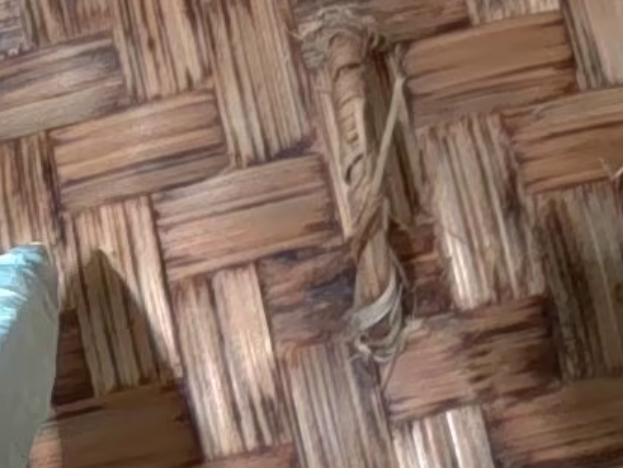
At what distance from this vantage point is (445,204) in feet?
0.453

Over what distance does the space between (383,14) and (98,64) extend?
42mm

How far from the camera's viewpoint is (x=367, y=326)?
13.6 cm

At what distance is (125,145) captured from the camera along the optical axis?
144mm

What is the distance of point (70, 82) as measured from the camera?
0.482ft

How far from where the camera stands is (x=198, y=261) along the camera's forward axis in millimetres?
139

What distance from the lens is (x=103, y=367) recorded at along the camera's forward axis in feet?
0.453

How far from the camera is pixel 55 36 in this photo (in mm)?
149

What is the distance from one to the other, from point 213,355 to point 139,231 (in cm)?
2.1

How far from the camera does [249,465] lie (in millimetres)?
134

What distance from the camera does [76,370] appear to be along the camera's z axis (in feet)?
0.454

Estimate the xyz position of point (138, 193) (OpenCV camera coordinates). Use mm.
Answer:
(-25, -6, 142)

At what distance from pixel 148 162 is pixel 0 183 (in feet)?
0.073

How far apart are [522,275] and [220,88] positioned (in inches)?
2.01

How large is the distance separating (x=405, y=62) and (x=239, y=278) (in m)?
0.039

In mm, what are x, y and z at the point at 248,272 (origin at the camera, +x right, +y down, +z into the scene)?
(-9, 6, 139)

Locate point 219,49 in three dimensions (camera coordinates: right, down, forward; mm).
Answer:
(-13, -27, 146)
